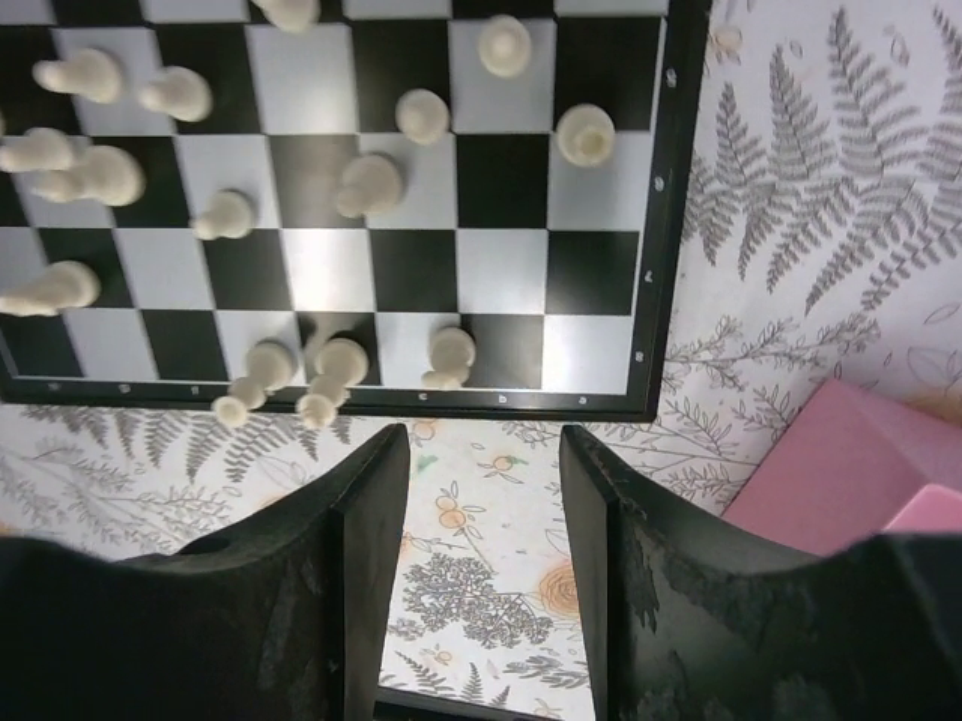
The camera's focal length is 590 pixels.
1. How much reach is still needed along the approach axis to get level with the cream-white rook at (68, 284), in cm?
8.1
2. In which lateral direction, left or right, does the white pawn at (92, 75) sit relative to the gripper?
left
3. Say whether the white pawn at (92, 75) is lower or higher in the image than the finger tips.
higher
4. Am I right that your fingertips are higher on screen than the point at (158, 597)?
yes
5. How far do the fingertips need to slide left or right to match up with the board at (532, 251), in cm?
1.8 right
